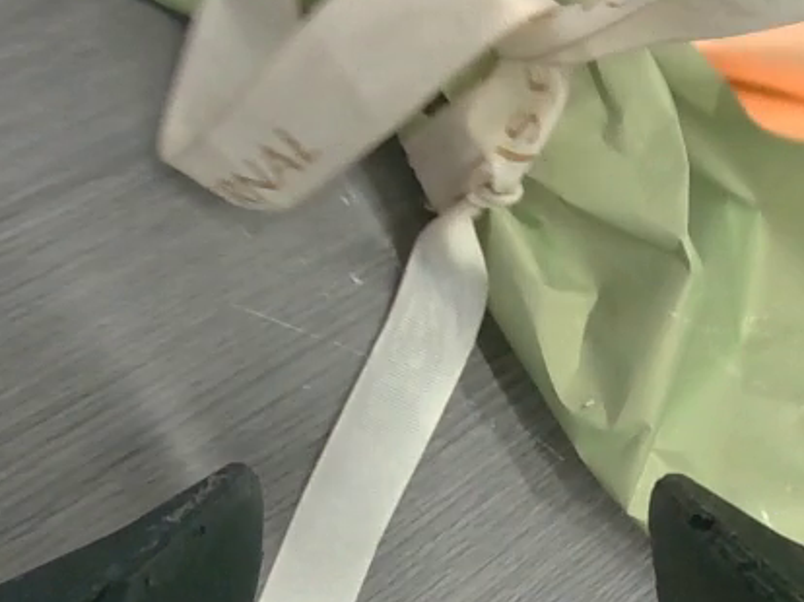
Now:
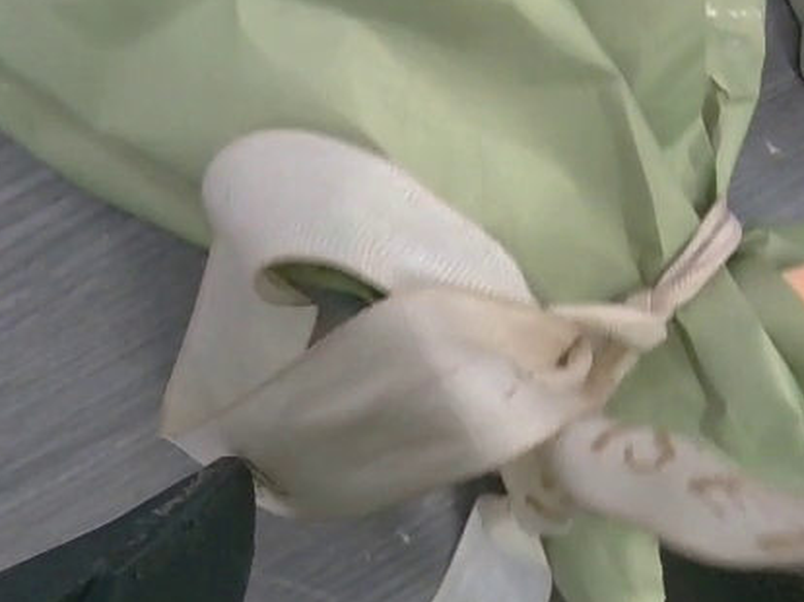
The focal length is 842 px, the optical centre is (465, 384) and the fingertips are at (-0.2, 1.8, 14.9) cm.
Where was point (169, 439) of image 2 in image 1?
[165, 166]
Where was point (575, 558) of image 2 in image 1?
[504, 269]
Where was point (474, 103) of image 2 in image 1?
out of view
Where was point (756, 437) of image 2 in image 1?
[644, 140]
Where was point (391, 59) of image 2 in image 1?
out of view
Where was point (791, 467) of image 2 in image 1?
[670, 158]
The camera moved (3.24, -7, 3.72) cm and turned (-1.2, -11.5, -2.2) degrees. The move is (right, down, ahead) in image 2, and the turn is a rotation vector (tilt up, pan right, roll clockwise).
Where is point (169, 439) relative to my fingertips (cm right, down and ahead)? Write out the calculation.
In image 1: (165, 166)
Lens distortion: small
With the camera's turn undone = (165, 166) rotated by (1.2, 11.5, 2.2) degrees = (352, 150)
Parallax in y = 150 - 439 = -289 px
Pixels from centre = 150 - 384 = -234 px
Depth = (focal length · move down - pixels from centre · move ahead) / parallax = (842 · (-7) - (-234) · 3.72) / (-289) = (-5894 - (-870.48)) / (-289) = -5023.52 / (-289) = 17.4 cm
Right of the camera = (x - centre x) · depth / focal length = (169 - 465) · 17.4 / 842 = -6.1 cm
Down from the camera = (y - centre y) · depth / focal length = (439 - 384) · 17.4 / 842 = 1.1 cm
Offset = (right, down, depth) - fingertips = (-6.1, 1.1, 17.4) - (-0.2, 1.8, 14.9) = (-5.9, -0.7, 2.5) cm
Would the fingertips close on that exact spot? no
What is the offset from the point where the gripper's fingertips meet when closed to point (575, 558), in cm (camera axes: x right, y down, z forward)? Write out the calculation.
In image 1: (504, 269)
Lens distortion: small
With the camera's turn undone = (504, 269) rotated by (1.2, 11.5, 2.2) degrees = (683, 252)
Parallax in y = 252 - 558 = -306 px
Pixels from centre = 252 - 384 = -132 px
Depth = (focal length · move down - pixels from centre · move ahead) / parallax = (842 · (-7) - (-132) · 3.72) / (-306) = (-5894 - (-491.04)) / (-306) = -5402.96 / (-306) = 17.7 cm
Right of the camera = (x - centre x) · depth / focal length = (575 - 465) · 17.7 / 842 = 2.3 cm
Down from the camera = (y - centre y) · depth / focal length = (558 - 384) · 17.7 / 842 = 3.7 cm
Offset = (right, down, depth) - fingertips = (2.3, 3.7, 17.7) - (-0.2, 1.8, 14.9) = (2.5, 1.9, 2.8) cm
Would the fingertips close on that exact spot? no
